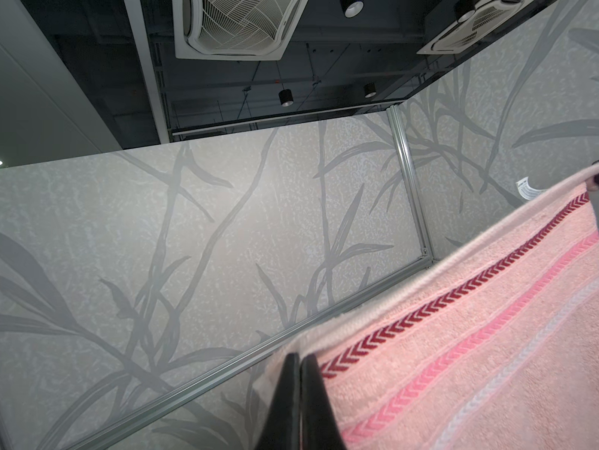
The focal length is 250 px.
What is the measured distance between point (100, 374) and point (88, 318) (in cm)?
11.7

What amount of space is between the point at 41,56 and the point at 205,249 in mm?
1977

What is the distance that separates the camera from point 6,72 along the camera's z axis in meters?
1.63

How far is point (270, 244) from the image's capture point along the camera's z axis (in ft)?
2.41

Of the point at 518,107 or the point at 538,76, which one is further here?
the point at 518,107

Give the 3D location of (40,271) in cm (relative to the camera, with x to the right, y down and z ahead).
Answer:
(-52.9, 8.9, 52.3)

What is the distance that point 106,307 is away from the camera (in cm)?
56.7

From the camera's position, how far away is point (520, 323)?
16.2cm

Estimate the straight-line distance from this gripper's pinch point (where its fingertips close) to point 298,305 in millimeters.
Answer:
691

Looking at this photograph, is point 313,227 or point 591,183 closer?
point 591,183

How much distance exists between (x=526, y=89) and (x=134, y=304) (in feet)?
3.51

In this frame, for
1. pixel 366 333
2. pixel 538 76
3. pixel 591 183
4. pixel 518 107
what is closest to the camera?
pixel 366 333

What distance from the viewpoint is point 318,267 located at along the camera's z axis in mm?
797

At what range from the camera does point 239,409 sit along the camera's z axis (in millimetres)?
671

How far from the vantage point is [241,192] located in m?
0.71

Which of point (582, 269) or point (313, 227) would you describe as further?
point (313, 227)

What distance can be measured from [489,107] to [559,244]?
70.2 centimetres

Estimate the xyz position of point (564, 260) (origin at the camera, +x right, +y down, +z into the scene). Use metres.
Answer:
(0.197, 0.025, 0.184)

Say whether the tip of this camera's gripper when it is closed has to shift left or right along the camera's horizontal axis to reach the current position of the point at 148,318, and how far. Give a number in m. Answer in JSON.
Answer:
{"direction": "left", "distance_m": 0.355}

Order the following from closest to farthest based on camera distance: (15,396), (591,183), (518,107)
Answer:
1. (591,183)
2. (15,396)
3. (518,107)

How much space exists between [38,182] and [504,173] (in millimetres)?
1136

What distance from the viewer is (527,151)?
2.135ft

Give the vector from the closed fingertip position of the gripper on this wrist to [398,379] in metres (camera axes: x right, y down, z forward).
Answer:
(0.046, 0.017, 0.023)

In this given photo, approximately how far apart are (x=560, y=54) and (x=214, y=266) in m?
0.94

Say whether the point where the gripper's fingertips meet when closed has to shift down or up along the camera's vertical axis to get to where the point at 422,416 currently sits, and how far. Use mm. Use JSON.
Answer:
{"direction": "down", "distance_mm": 38}

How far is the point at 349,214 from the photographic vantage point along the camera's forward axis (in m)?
0.86

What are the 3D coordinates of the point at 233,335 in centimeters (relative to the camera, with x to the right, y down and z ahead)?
(-17.6, 27.4, 67.7)
